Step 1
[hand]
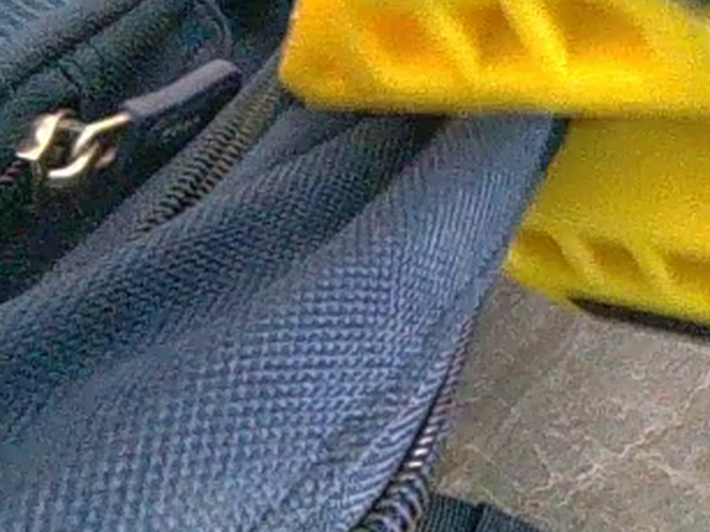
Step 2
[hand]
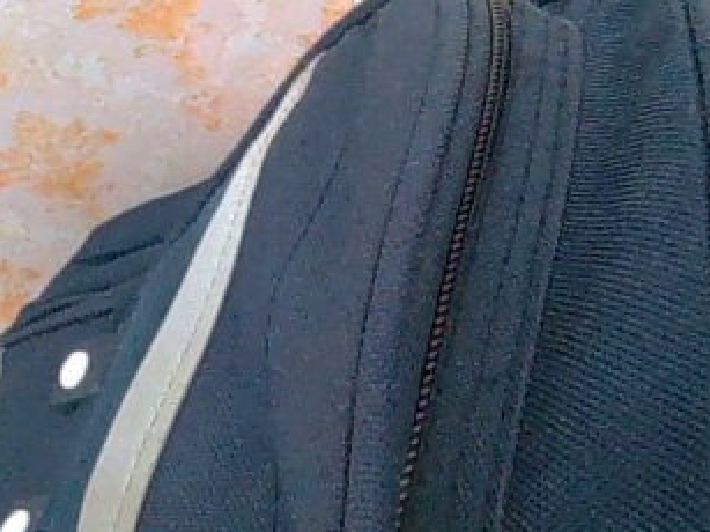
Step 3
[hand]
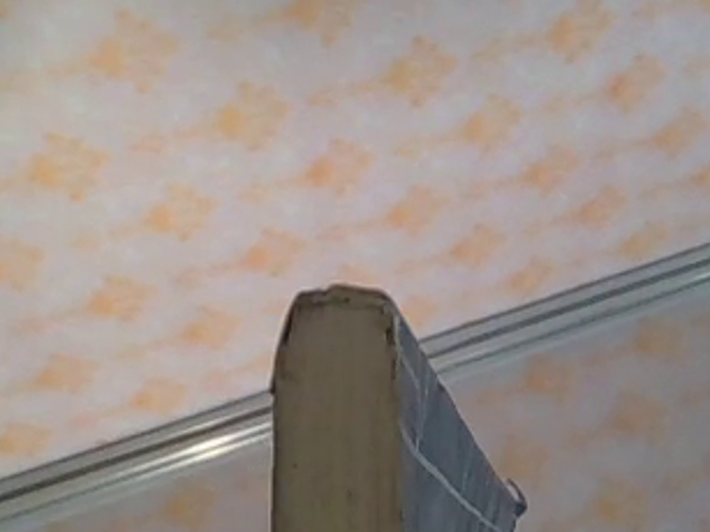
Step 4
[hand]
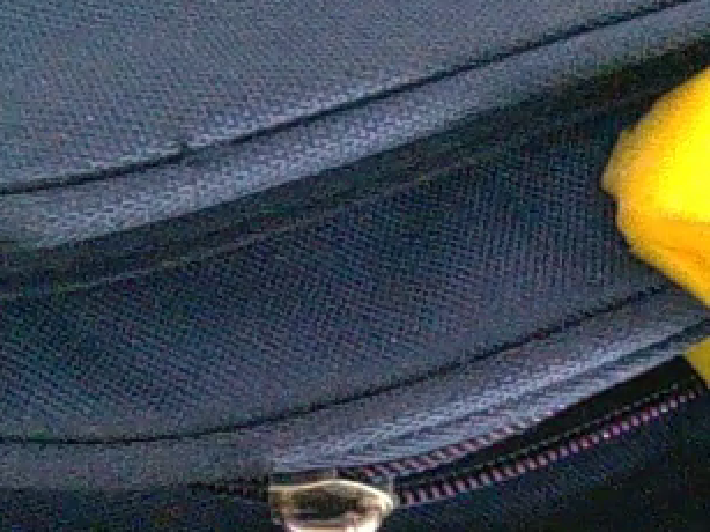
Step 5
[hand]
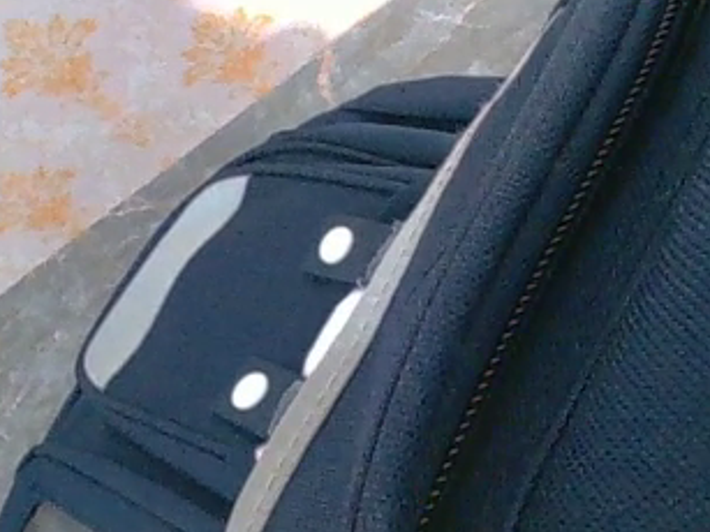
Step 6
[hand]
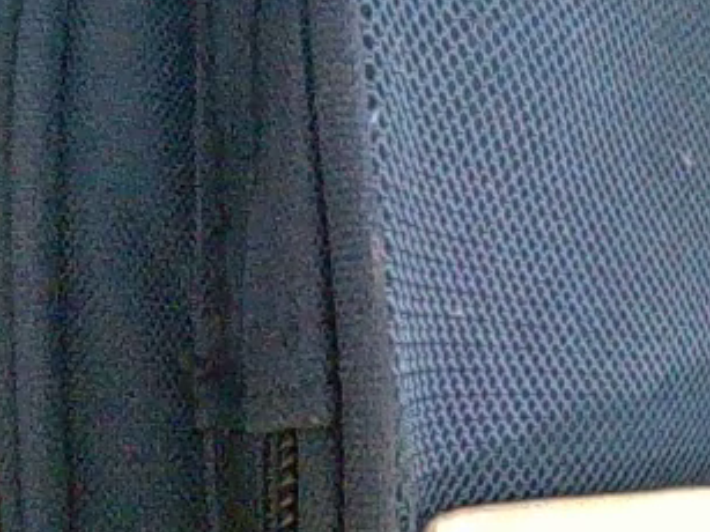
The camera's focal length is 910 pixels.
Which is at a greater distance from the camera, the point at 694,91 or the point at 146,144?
the point at 694,91
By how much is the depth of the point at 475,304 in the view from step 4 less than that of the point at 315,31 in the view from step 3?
474 mm
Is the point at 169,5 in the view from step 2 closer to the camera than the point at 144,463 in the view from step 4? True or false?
false
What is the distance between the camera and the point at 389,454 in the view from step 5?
90 mm
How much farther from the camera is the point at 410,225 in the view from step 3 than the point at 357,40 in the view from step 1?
672 mm
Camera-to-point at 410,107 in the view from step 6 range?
90 mm
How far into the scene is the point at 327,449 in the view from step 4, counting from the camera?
101 mm
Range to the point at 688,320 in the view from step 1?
111 mm
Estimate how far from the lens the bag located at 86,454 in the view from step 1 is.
70 mm
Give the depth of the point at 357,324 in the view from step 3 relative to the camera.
66 mm
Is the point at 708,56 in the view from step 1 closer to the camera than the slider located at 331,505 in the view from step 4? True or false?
true
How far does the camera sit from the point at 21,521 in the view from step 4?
122 mm
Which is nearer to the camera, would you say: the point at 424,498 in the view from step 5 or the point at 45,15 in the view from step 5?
the point at 424,498 in the view from step 5
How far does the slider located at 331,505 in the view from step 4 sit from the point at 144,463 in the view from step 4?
24 mm
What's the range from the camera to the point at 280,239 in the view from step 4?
110 mm
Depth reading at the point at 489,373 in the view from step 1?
207 mm
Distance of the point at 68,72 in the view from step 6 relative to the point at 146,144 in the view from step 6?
12 mm
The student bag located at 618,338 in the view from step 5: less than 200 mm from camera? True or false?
true
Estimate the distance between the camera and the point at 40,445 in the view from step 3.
806 mm
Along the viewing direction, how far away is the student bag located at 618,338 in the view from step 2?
102 mm
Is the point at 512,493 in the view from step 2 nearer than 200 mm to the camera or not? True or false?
true
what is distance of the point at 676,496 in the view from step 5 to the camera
86 mm
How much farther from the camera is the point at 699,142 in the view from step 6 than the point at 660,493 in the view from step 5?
51 mm
